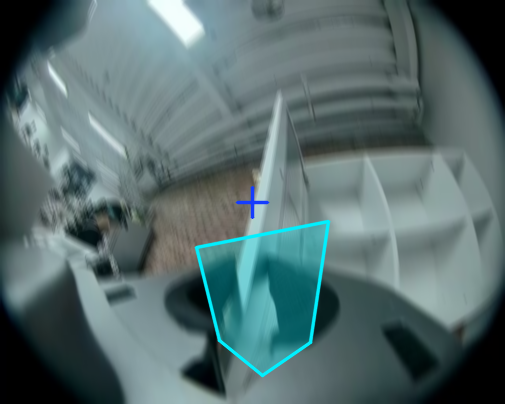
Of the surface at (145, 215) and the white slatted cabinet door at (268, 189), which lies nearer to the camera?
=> white slatted cabinet door at (268, 189)
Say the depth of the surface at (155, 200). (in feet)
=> 8
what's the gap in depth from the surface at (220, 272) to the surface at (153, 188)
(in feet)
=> 9
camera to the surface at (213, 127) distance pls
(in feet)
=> 5
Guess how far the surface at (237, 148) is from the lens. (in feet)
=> 4
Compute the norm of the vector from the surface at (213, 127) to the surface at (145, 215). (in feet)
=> 7
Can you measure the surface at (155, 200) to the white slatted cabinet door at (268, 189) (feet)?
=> 11
